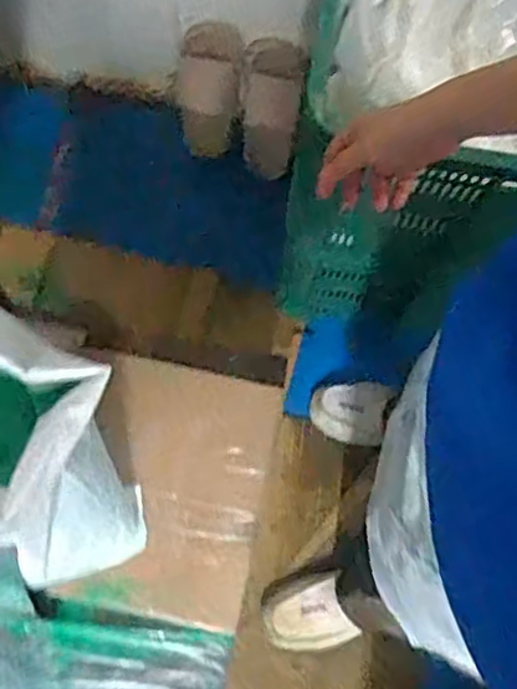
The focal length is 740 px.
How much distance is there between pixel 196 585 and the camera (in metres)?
0.680

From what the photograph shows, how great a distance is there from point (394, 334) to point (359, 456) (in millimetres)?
209

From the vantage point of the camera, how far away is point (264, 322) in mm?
1389

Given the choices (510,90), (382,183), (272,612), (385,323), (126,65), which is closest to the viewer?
(510,90)

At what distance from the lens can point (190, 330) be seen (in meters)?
1.367

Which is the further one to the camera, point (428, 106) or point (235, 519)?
point (235, 519)

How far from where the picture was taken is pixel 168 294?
4.392 feet

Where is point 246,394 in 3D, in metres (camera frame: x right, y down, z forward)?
(-0.012, 0.048, 0.740)

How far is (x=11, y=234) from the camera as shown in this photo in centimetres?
125.1

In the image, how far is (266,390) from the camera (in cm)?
73.9

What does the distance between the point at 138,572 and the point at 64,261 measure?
71.2 centimetres

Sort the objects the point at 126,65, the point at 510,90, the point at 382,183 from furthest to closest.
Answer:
the point at 126,65, the point at 382,183, the point at 510,90

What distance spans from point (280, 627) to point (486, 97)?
33.24 inches

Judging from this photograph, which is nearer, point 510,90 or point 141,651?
point 510,90

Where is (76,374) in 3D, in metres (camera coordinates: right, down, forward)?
(-0.123, 0.020, 0.505)

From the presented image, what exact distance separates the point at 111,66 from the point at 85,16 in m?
0.123

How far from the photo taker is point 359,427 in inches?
48.10

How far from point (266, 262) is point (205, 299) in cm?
13.3

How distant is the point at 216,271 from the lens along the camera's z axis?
53.36 inches

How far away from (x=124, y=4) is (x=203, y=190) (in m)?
0.349

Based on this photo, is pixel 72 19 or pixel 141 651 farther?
pixel 72 19

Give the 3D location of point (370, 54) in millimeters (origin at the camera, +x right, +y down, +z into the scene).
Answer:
(138, -356, 890)

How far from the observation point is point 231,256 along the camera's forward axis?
4.496 feet
